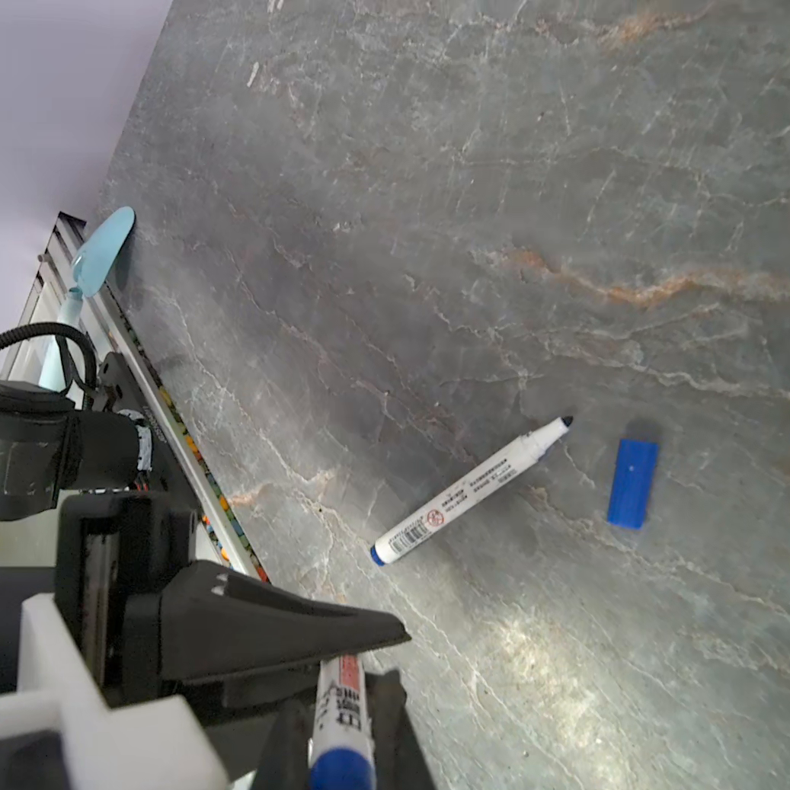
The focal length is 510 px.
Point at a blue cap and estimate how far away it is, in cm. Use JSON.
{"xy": [636, 452], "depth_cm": 20.8}
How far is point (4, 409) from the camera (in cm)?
34.3
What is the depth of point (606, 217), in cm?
23.0
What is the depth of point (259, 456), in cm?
36.3
